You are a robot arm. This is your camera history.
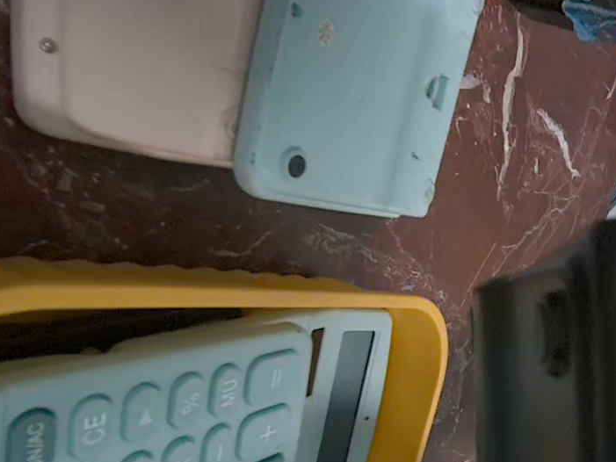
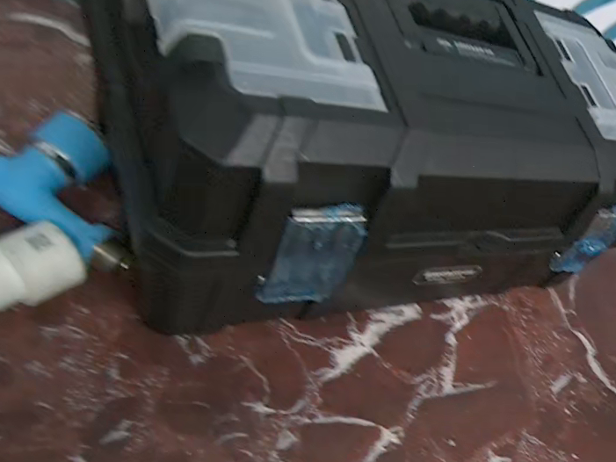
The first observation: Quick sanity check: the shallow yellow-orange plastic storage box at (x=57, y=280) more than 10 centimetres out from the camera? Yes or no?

Yes.

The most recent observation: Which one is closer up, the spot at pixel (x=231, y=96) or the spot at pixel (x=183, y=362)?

The spot at pixel (x=231, y=96).

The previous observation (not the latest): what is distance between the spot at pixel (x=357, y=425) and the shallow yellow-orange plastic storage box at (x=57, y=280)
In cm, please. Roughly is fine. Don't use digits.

Nineteen centimetres.

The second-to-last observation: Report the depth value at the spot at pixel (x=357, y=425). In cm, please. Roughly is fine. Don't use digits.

Thirty-two centimetres.

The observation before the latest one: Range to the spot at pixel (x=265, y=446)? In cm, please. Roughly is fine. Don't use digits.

Twenty-four centimetres.

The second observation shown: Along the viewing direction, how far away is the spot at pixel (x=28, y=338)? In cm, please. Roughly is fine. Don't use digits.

Forty-one centimetres.

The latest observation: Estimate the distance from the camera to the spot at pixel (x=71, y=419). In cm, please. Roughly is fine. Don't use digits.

Thirty-nine centimetres.

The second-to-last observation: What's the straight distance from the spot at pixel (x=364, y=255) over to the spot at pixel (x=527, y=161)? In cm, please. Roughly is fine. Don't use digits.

Nineteen centimetres.

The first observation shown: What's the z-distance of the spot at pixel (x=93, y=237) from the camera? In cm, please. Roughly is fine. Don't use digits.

Twenty-five centimetres.

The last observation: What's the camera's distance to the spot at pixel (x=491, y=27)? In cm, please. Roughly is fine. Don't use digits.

Forty-five centimetres.

